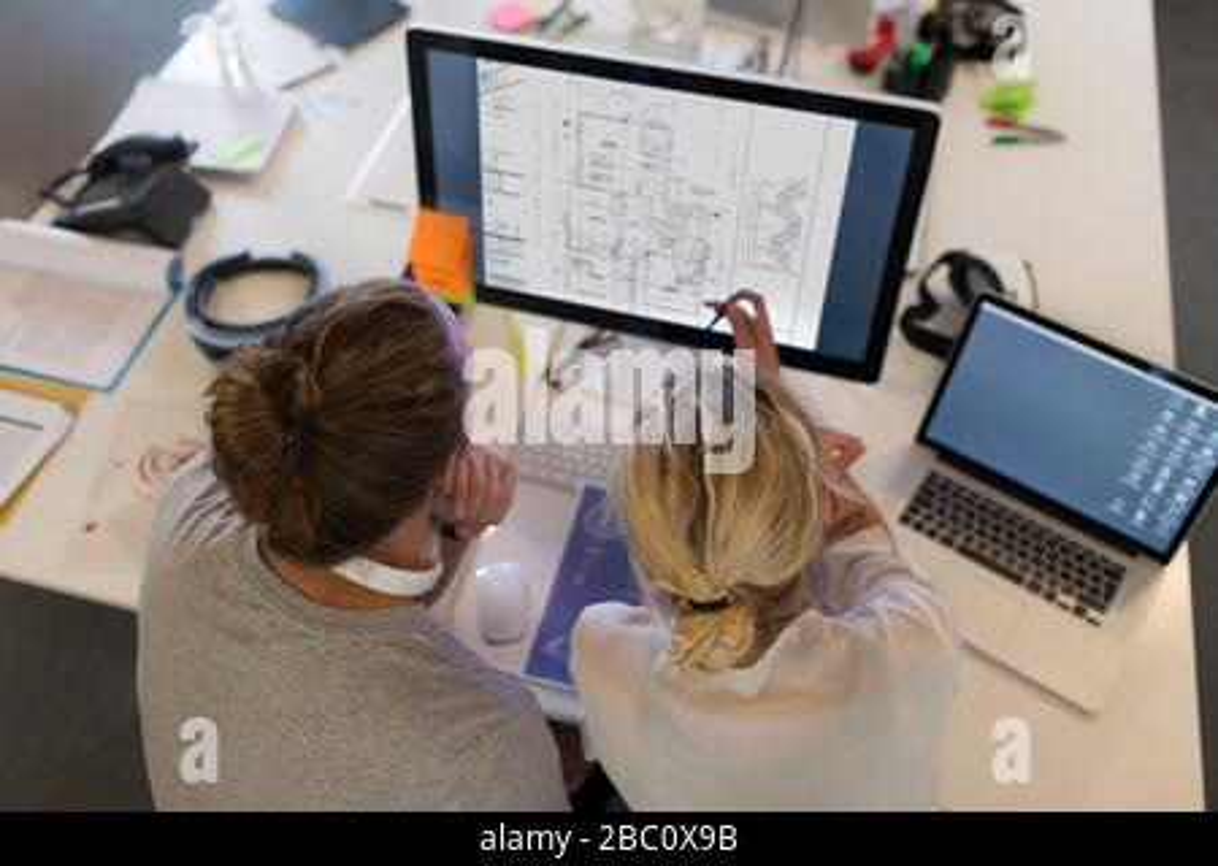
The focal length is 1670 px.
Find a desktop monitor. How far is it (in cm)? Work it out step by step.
Location: (672, 190)
Edges: (418, 131), (905, 250)
Apparent size = √((905 − 418)² + (250 − 131)²) = 501 px
Real size ≈ 56.3 cm
Distance = focal length × real size ÷ apparent size = 1670 × 56.3 ÷ 501 = 187.7 cm
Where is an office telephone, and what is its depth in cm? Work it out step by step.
Location: (133, 190)
Edges: (44, 196), (201, 185)
Apparent size = √((201 − 44)² + (196 − 185)²) = 157 px
Real size ≈ 21.5 cm
Distance = focal length × real size ÷ apparent size = 1670 × 21.5 ÷ 157 = 228.7 cm
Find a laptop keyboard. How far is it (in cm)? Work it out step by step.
Location: (1016, 548)
Edges: (913, 496), (1113, 596)
Apparent size = √((1113 − 913)² + (596 − 496)²) = 224 px
Real size ≈ 26.3 cm
Distance = focal length × real size ÷ apparent size = 1670 × 26.3 ÷ 224 = 196.1 cm
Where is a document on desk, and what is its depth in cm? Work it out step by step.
Location: (580, 583)
Edges: (545, 683), (607, 496)
Apparent size = √((607 − 545)² + (683 − 496)²) = 197 px
Real size ≈ 23.0 cm
Distance = focal length × real size ÷ apparent size = 1670 × 23.0 ÷ 197 = 195.0 cm
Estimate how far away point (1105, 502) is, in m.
1.931
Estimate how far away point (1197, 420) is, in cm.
183.4
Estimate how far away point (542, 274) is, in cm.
200.2
